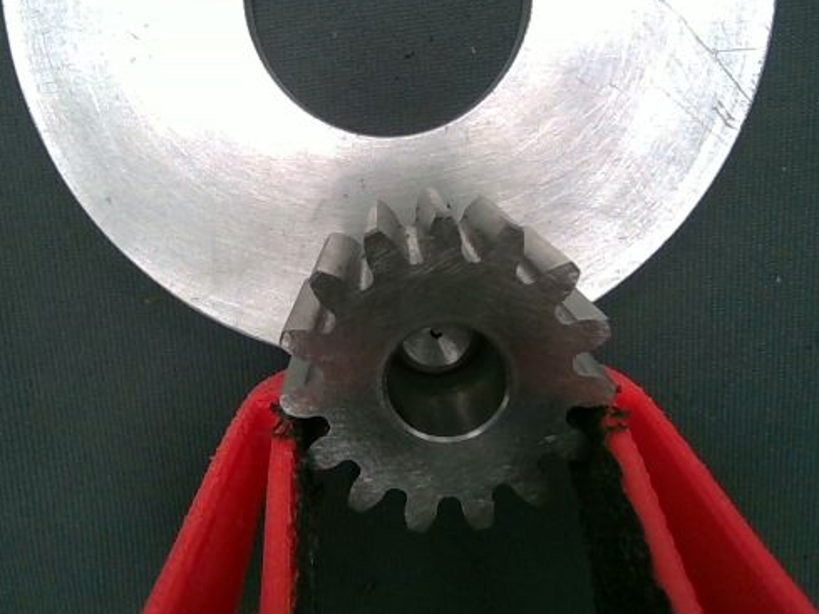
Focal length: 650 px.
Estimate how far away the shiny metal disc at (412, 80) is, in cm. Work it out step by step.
Physical span ≈ 13.3 cm
Edge pixels: (20, 80), (756, 80)
Span in pixels = 756 - 20 = 736 px
Depth = focal length * physical span / span in pixels = 650 * 13.3 / 736 = 11.7 cm
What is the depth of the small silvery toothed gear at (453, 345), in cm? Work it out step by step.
Physical span ≈ 3.9 cm
Edge pixels: (352, 485), (535, 234)
Span in pixels = sqrt((535 - 352)^2 + (485 - 234)^2) = 311 px
Depth = focal length * physical span / span in pixels = 650 * 3.9 / 311 = 8.2 cm
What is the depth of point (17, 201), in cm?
12.7
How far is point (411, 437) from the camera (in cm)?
8.0
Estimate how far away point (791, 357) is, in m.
0.13
